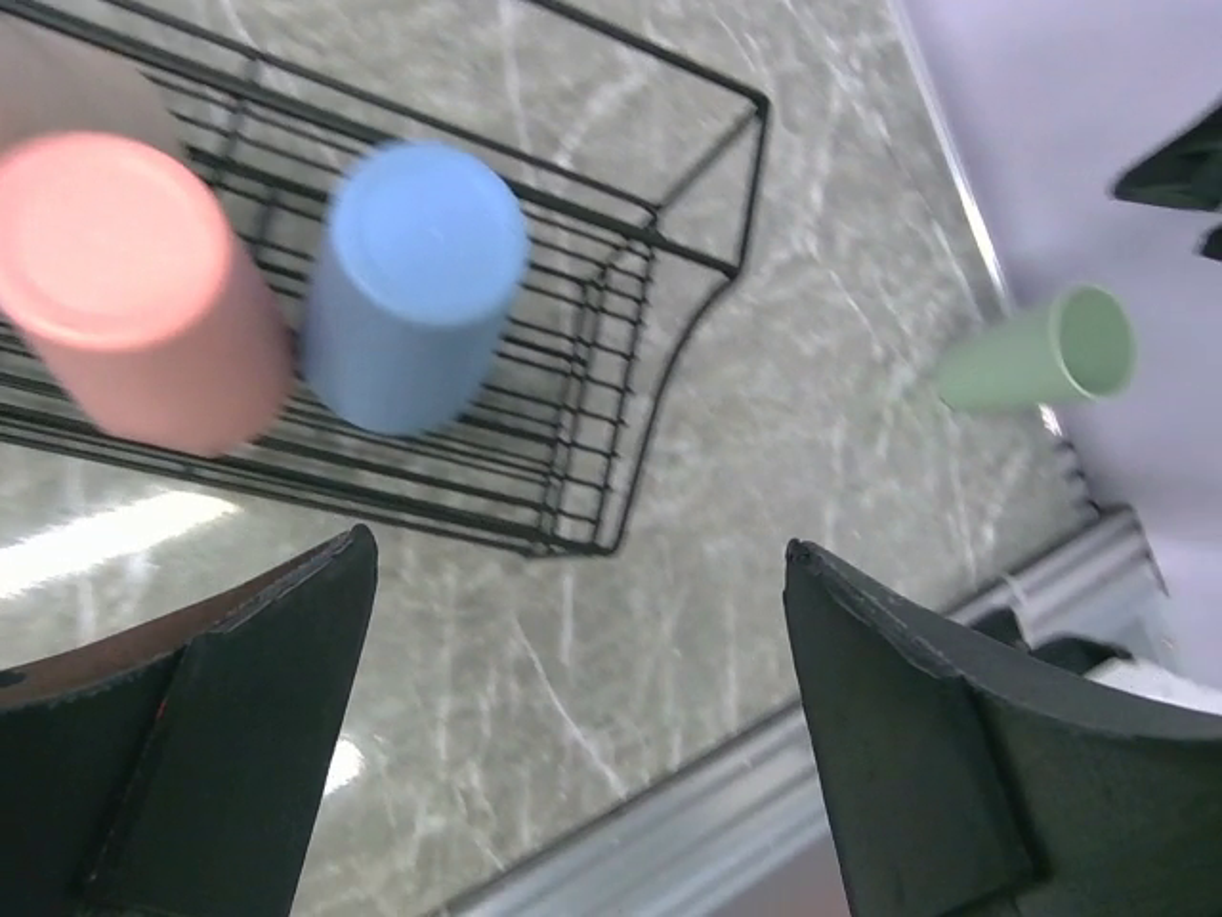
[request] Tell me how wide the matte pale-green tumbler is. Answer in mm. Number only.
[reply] 72
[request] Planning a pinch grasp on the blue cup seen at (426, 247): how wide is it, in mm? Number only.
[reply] 60
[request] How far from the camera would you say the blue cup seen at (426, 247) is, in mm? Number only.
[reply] 225
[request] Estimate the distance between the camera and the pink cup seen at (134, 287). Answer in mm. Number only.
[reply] 197
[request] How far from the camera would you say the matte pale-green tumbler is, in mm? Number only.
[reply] 543
